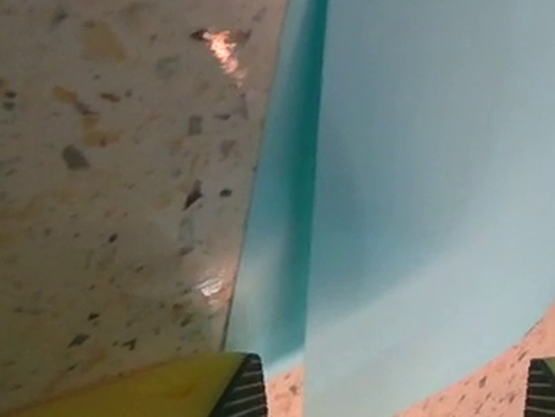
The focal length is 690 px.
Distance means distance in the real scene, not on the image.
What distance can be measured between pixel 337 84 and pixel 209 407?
0.040 meters

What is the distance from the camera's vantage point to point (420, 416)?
5.90 inches

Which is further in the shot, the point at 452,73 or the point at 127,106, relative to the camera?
the point at 452,73

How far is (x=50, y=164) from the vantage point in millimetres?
71

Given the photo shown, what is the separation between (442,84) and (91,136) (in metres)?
0.052

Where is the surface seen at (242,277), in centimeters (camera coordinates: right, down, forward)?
(-0.4, 0.9, 9.5)

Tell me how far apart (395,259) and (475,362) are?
2.12 inches

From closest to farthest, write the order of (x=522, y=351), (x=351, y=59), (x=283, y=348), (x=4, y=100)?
1. (x=4, y=100)
2. (x=351, y=59)
3. (x=283, y=348)
4. (x=522, y=351)

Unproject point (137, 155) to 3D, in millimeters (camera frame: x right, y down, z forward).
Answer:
(-14, -6, 76)

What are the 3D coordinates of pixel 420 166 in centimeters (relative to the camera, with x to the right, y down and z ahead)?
(2.2, -0.6, 10.6)

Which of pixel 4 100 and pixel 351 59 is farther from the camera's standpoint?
pixel 351 59

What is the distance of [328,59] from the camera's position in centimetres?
8.4

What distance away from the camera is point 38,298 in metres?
0.078

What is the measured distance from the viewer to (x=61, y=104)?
0.223 ft

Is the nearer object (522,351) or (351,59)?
(351,59)

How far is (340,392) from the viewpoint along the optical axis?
0.410 ft

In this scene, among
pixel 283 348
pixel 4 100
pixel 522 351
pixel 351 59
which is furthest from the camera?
pixel 522 351

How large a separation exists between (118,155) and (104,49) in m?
0.012

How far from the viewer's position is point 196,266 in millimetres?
89

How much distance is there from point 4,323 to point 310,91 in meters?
0.041

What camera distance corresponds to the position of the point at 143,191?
0.257 feet

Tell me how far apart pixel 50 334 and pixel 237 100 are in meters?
0.032

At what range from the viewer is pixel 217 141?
0.081 metres
